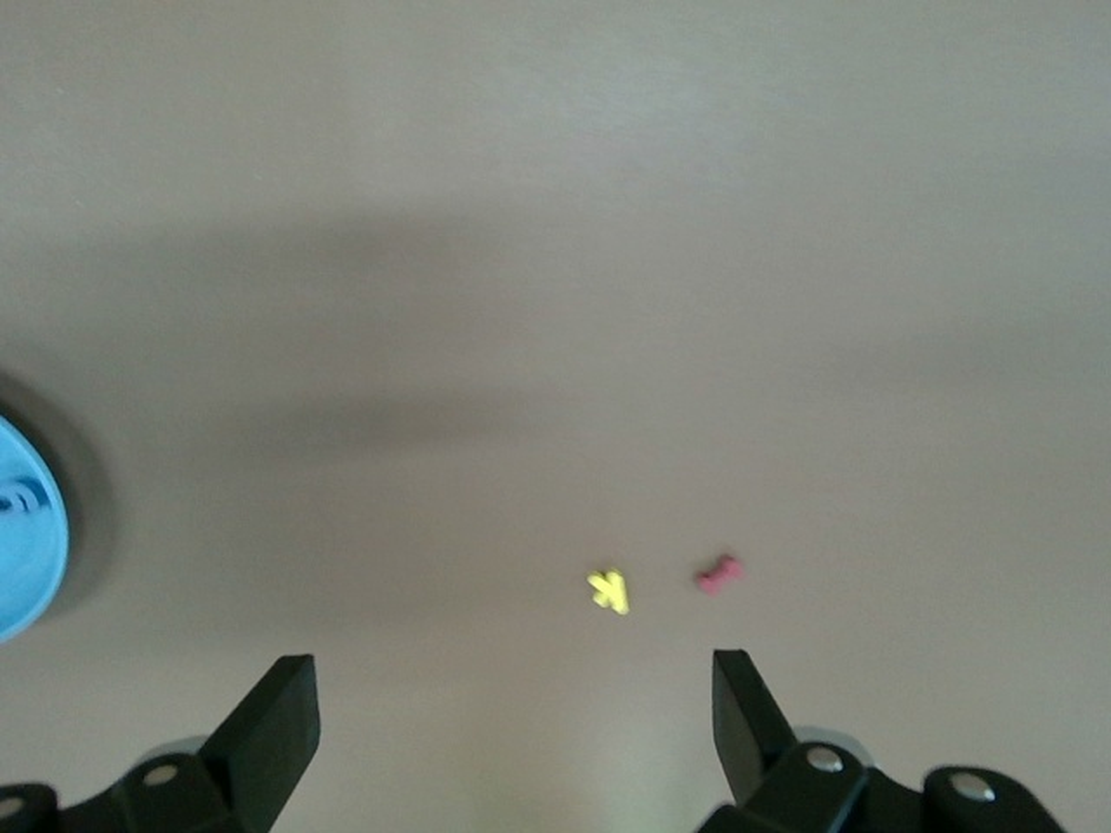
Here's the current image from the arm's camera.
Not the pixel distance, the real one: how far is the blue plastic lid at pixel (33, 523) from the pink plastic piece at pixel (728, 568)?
About 18.4 inches, straight-line.
